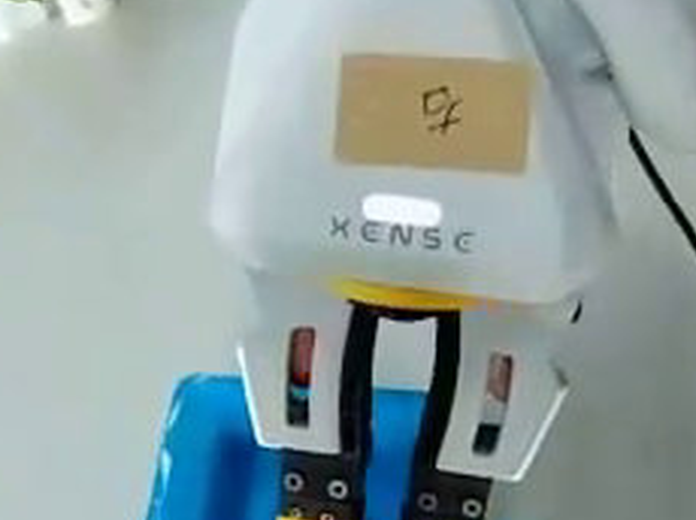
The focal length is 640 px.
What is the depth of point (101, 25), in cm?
51.1
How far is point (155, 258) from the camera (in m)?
0.353
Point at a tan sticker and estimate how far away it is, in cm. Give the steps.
Pixel: (410, 110)
Edges: (339, 107), (529, 118)
Span in pixels = sqrt((529 - 339)^2 + (118 - 107)^2) = 190 px
Real span ≈ 2.5 cm
Distance from the camera = focal length * real span / span in pixels = 640 * 2.5 / 190 = 8.4 cm
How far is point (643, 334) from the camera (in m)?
0.322
